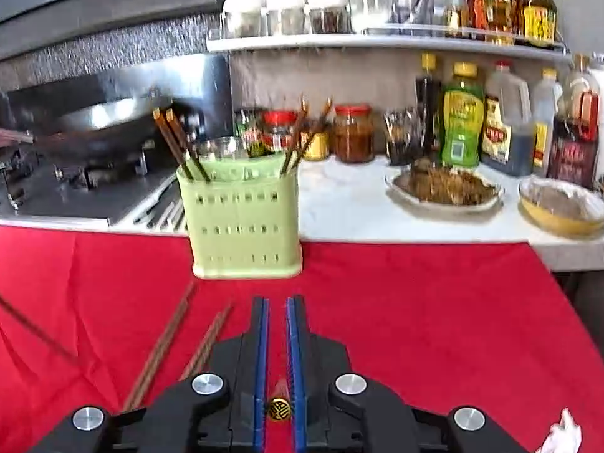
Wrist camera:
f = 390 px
Q: Which vertical edge of the frame is the closest one to the white tissue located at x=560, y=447, right or left?
a) left
b) right
A: b) right
Q: If you stood opposite the camera facing the lens, which side is the white tissue on, left or right?
a) left
b) right
A: a) left
Q: If I add a logo on one half, which half makes it overlap the part of the red cloth located at x=452, y=326, left or right?
a) right
b) left
A: a) right
